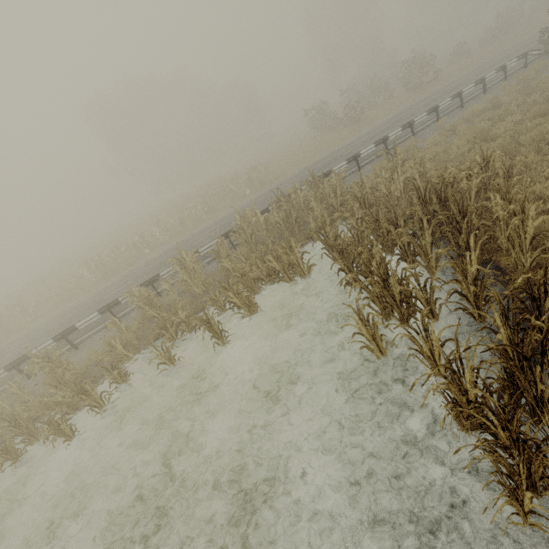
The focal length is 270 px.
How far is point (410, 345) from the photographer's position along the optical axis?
5562 millimetres

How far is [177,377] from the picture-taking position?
28.2ft

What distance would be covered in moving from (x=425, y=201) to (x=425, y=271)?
68.2 inches

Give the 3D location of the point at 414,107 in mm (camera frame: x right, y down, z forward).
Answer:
(10945, -13020, 21422)

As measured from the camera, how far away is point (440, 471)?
3822mm

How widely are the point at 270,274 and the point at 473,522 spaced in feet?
24.5

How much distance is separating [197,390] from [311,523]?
4.52 metres

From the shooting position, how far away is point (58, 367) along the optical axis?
891cm

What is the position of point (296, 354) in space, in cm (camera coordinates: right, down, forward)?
(56, 205, 702)

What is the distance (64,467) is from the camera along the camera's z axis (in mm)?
7516

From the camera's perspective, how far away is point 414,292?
5.29m

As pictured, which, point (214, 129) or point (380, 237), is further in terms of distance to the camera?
point (214, 129)

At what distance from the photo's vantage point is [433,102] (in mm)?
19922

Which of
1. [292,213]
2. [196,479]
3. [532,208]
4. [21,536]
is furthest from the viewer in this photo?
[292,213]

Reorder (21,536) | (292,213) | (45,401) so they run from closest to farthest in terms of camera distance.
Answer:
(21,536) < (45,401) < (292,213)

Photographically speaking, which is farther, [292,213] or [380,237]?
[292,213]

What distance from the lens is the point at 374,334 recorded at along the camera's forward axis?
514cm

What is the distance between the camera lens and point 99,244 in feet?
108

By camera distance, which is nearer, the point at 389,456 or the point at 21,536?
the point at 389,456

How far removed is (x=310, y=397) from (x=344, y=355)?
1.19 metres

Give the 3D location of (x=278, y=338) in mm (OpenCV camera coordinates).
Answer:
(111, 1839, 7898)
